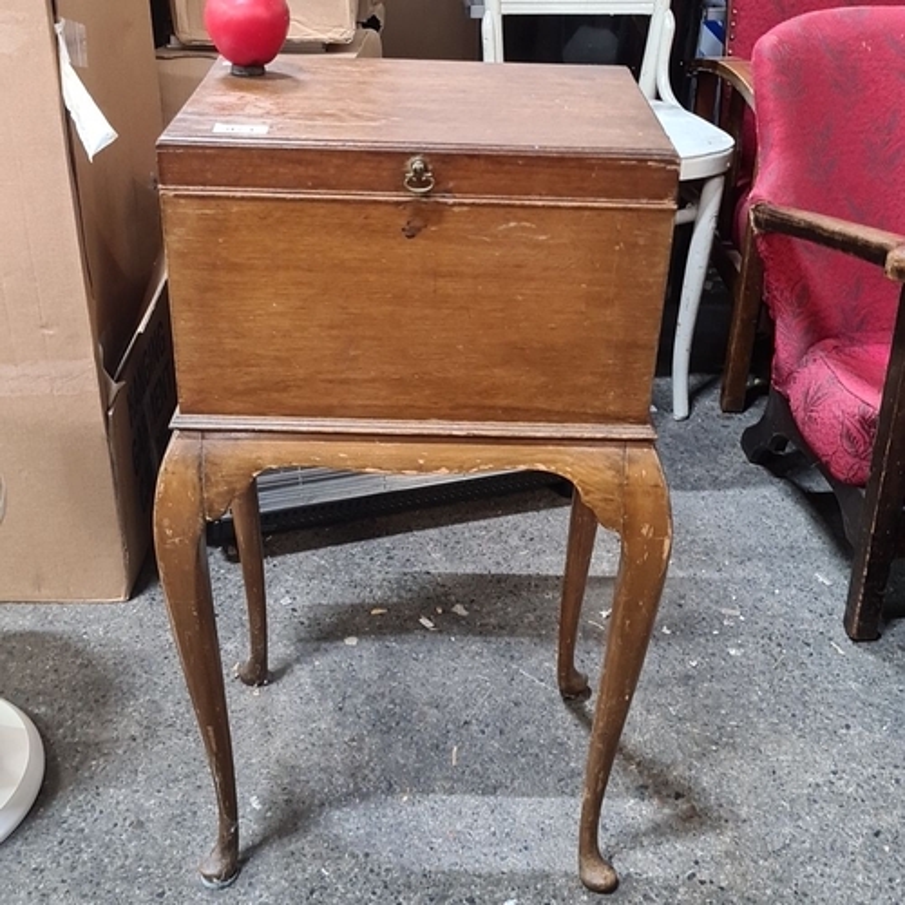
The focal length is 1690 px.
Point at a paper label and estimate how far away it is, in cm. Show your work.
Location: (82, 98)
Edge pixels: (58, 22), (98, 151)
Span in the image = √((98 - 58)² + (151 - 22)²) = 135 px
Actual span ≈ 13.4 cm
Distance = focal length × actual span / span in the image = 1690 × 13.4 / 135 = 167.7 cm
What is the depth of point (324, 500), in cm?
211.4
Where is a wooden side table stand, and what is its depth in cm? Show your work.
Location: (415, 333)
Edge pixels: (234, 876), (422, 66)
Span in the image = √((422 - 234)² + (876 - 66)²) = 832 px
Actual span ≈ 68.3 cm
Distance = focal length × actual span / span in the image = 1690 × 68.3 / 832 = 138.7 cm
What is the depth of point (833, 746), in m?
1.814
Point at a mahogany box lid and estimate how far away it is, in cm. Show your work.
Location: (422, 123)
Edge pixels: (169, 127), (665, 134)
Span in the image = √((665 - 169)² + (134 - 127)²) = 496 px
Actual span ≈ 40.4 cm
Distance = focal length × actual span / span in the image = 1690 × 40.4 / 496 = 137.7 cm
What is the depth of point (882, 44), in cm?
207.1
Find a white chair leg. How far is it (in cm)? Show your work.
Location: (694, 288)
Edge pixels: (674, 417), (715, 176)
Span in the image = √((715 - 674)² + (417 - 176)²) = 244 px
Actual span ≈ 34.3 cm
Distance = focal length × actual span / span in the image = 1690 × 34.3 / 244 = 237.6 cm
